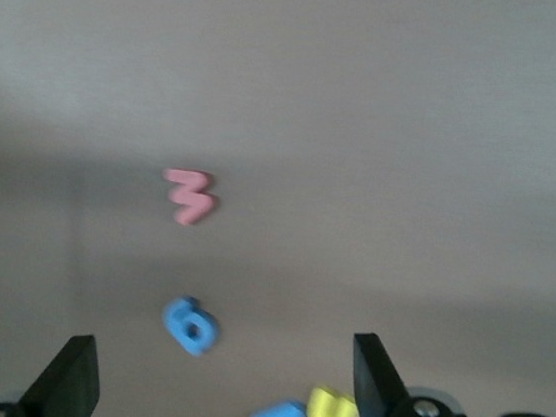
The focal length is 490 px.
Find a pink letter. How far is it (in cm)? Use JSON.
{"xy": [189, 194], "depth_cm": 30.7}
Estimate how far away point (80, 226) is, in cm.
32.7
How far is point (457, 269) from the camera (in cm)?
27.7
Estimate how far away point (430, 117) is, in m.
0.28
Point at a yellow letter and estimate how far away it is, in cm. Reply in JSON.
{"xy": [331, 411], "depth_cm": 28.8}
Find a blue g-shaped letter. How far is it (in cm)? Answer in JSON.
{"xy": [189, 325], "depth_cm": 30.6}
